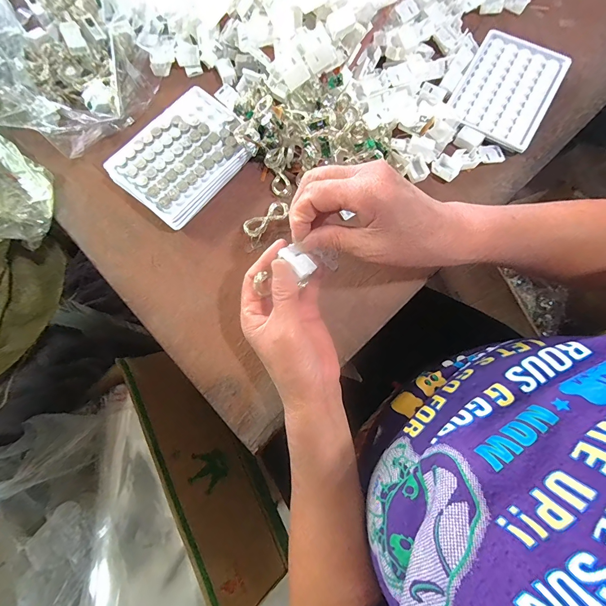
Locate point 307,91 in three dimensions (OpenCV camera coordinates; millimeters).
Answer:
(5, -225, 358)

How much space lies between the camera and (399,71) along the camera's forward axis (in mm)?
360

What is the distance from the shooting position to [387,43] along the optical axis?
1.222 feet

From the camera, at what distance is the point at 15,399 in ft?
2.138

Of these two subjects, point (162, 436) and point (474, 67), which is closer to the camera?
point (474, 67)

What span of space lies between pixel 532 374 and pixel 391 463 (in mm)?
122

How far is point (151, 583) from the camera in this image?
53.2cm

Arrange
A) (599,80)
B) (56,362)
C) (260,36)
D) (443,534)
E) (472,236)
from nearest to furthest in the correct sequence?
(443,534), (472,236), (260,36), (599,80), (56,362)

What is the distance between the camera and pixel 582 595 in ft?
0.467

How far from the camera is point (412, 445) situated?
0.852 feet

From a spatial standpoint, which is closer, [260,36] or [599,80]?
[260,36]

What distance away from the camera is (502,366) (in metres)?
0.253

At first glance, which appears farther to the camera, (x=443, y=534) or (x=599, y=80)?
(x=599, y=80)

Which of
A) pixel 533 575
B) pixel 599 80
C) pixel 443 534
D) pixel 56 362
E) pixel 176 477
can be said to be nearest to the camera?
pixel 533 575

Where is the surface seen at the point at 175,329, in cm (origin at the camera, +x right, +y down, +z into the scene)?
(-12.2, 2.5, 32.0)

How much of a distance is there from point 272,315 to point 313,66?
27.1 centimetres

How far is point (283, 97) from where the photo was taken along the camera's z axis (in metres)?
0.361

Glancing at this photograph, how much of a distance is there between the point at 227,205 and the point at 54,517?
531 mm

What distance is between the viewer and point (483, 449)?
205 millimetres

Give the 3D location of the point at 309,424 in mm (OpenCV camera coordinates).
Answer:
(5, 94, 260)

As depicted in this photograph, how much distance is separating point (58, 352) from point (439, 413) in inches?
29.94

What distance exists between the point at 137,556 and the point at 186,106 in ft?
2.157

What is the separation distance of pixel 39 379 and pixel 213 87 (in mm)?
655
